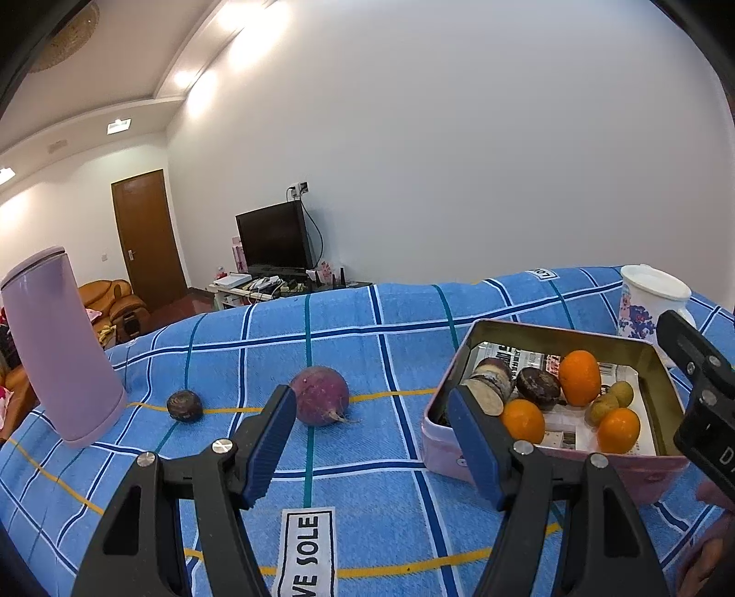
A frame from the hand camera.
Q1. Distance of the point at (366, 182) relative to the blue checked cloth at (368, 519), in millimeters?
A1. 1524 mm

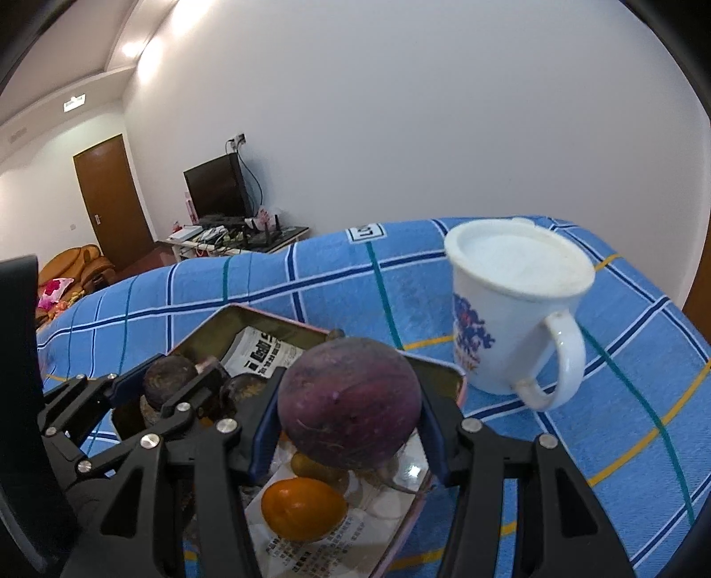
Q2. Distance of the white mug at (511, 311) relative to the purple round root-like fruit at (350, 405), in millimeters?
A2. 97 mm

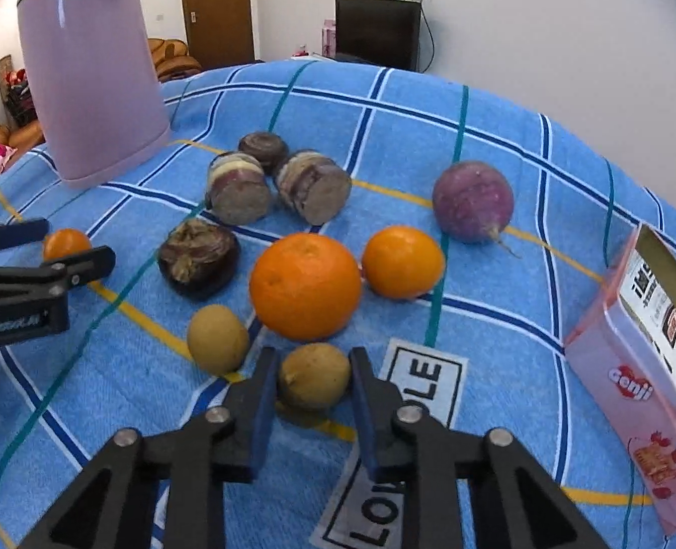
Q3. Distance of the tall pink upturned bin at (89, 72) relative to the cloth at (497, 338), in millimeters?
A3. 344 mm

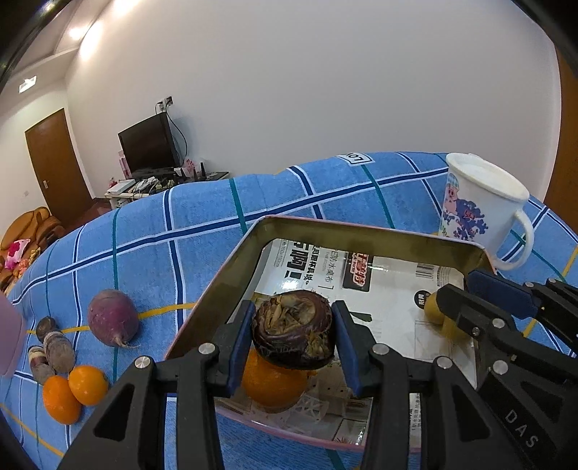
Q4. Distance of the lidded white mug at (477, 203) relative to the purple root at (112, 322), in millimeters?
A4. 318 mm

